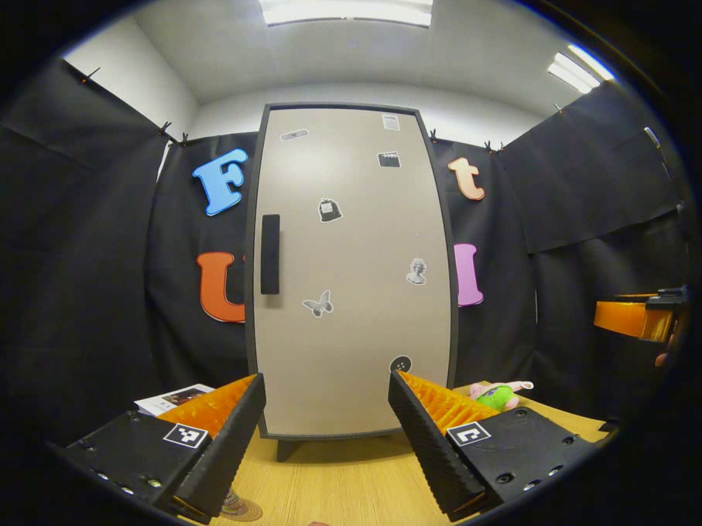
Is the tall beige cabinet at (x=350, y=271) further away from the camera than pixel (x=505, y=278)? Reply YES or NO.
NO
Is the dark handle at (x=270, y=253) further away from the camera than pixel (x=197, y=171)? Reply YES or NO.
NO
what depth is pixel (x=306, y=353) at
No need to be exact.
38 cm
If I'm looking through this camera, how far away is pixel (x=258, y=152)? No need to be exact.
43 cm
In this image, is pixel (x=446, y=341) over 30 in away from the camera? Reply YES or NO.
NO
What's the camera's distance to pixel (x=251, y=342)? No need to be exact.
37 cm
